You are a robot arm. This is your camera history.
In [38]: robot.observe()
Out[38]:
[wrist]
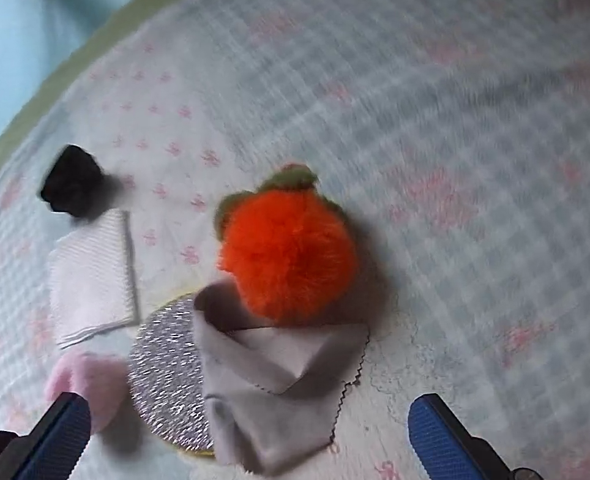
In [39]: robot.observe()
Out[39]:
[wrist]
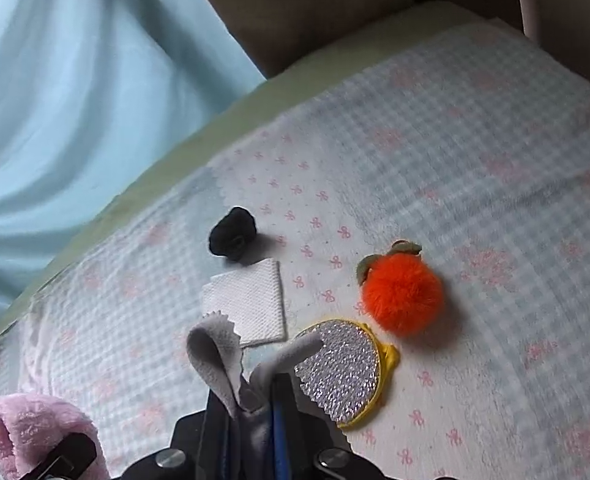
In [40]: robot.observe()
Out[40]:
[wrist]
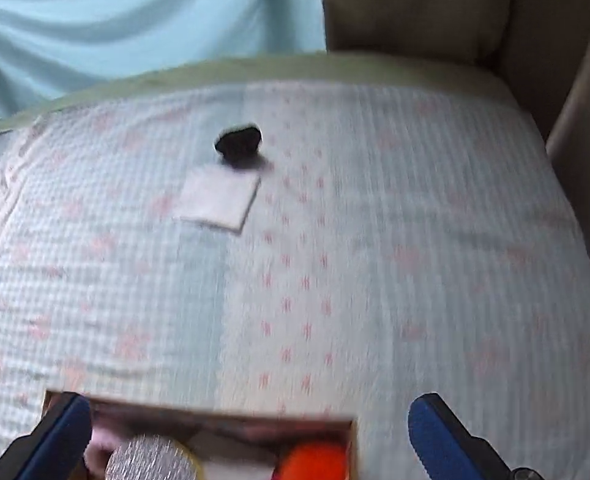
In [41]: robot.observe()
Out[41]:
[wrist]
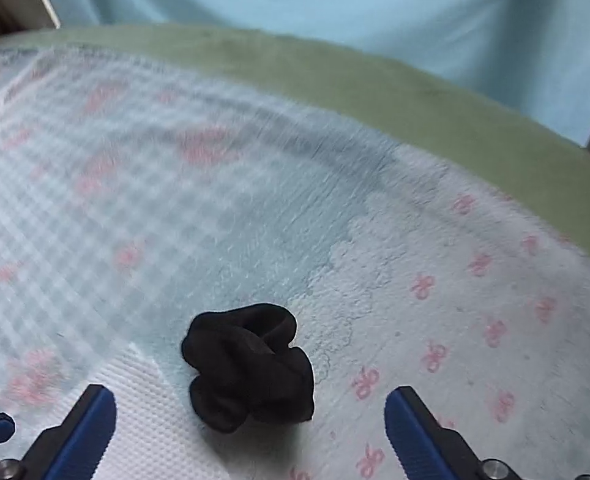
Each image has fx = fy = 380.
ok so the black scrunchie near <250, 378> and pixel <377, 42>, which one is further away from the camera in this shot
Pixel <377, 42>.
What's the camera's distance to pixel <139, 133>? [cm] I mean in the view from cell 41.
28.8 cm.
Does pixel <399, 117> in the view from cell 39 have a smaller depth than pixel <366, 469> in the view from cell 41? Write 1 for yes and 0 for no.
0
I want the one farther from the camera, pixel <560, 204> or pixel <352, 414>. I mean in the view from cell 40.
Pixel <560, 204>.
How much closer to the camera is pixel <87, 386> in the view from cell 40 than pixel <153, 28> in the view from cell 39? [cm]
28.1 cm.
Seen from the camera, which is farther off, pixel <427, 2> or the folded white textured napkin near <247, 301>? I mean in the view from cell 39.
Pixel <427, 2>.
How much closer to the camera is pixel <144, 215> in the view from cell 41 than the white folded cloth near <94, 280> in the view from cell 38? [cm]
4.0 cm.
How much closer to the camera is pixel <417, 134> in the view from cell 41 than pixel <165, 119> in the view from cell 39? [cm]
58.9 cm.
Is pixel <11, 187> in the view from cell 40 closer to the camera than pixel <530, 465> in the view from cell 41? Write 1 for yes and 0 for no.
0
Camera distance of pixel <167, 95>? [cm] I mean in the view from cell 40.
67.4 cm.
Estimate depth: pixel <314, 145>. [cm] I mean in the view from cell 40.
57.4 cm.
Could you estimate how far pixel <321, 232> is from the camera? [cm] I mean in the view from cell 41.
22.2 cm.
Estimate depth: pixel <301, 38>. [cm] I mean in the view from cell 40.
90.8 cm.
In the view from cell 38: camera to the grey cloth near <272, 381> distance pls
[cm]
19.3 cm.
